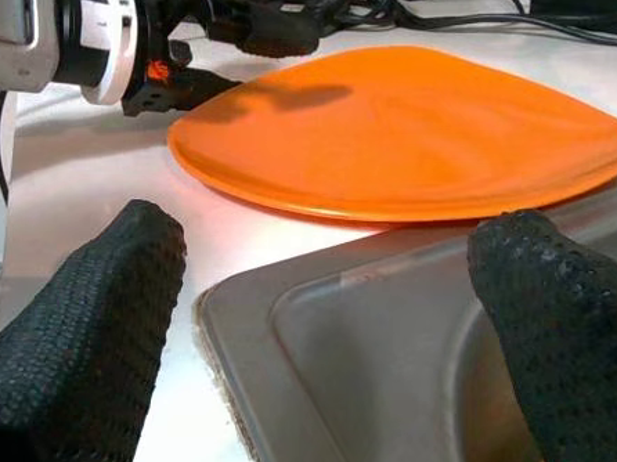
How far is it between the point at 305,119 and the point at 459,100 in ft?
0.32

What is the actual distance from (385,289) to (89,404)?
15.2cm

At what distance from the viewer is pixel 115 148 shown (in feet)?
1.08

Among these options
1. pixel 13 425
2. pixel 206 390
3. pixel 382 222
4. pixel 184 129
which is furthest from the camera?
pixel 184 129

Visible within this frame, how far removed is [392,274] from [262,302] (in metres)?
0.05

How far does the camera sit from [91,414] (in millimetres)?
64

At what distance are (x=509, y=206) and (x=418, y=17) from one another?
1.192 ft

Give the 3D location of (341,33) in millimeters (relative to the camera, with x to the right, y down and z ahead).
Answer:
(33, -199, 540)

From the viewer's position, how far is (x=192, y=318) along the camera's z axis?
19.9 centimetres

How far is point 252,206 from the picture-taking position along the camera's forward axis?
10.31 inches

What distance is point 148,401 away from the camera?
8.2 cm

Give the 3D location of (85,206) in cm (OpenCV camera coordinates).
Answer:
(-11.2, -1.2, 27.3)

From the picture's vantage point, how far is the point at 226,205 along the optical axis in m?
0.27

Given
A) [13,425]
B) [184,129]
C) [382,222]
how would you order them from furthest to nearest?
[184,129] > [382,222] > [13,425]

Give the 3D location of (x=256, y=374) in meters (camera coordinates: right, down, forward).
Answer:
(-0.016, 0.043, 0.170)

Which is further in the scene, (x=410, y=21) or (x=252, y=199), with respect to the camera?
(x=410, y=21)

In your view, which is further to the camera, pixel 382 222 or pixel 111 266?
pixel 382 222

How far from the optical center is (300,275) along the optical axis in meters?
0.21

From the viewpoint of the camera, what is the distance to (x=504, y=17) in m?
0.51

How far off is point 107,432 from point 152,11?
0.868 ft

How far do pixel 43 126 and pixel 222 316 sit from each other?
25.1 cm

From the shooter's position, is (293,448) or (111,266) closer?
(111,266)

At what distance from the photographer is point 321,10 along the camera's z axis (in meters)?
0.52
